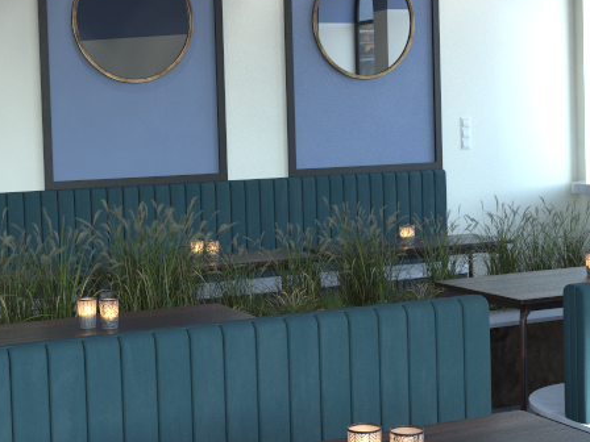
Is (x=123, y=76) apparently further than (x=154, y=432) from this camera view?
Yes

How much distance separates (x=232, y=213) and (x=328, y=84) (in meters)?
1.21

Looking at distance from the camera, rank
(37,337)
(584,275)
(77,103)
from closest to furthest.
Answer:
(37,337) < (584,275) < (77,103)

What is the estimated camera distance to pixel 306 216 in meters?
8.40

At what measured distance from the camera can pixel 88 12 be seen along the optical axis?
25.1ft

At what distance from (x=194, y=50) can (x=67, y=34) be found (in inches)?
35.3

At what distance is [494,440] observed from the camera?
118 inches

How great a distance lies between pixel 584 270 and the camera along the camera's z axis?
6.06m

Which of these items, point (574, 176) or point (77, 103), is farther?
point (574, 176)

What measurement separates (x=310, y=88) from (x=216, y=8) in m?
0.92

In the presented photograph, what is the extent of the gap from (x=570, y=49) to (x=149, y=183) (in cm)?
373

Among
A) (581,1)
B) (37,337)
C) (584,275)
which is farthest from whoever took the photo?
(581,1)

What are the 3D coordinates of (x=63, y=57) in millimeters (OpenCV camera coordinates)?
(-1525, -1082, 7618)

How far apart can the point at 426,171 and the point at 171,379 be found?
5532 millimetres

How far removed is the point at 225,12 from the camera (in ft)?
26.6

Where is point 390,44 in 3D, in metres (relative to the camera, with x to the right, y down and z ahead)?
(0.71, -1.32, 8.69)

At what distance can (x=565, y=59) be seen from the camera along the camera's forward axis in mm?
9424

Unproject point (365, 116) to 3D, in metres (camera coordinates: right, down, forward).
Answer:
(0.52, -0.78, 8.65)

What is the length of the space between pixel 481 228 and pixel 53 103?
3.52 metres

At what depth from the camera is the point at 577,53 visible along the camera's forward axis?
9433 millimetres

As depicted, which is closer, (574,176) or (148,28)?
(148,28)

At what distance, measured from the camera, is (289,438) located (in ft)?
12.3

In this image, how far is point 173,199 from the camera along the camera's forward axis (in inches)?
313
